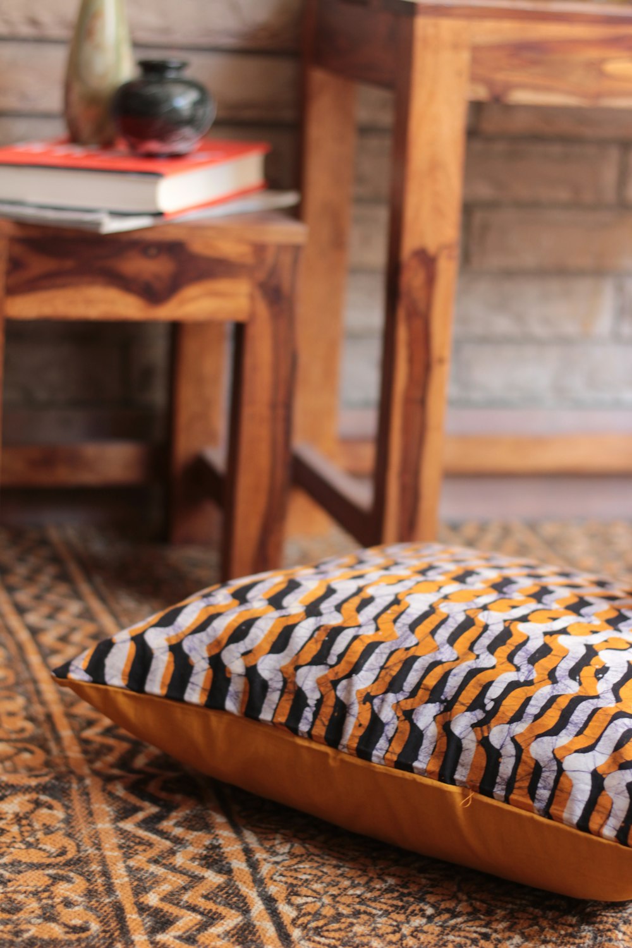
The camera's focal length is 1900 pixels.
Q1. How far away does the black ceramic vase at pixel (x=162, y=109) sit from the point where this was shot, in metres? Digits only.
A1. 1.705

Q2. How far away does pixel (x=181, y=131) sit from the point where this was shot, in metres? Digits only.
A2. 1.727

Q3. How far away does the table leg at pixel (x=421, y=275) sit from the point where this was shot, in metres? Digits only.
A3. 1.735

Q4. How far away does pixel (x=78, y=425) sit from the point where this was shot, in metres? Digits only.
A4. 2.082

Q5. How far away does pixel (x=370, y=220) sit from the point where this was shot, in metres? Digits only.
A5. 2.111

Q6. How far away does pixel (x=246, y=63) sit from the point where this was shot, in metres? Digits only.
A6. 2.034

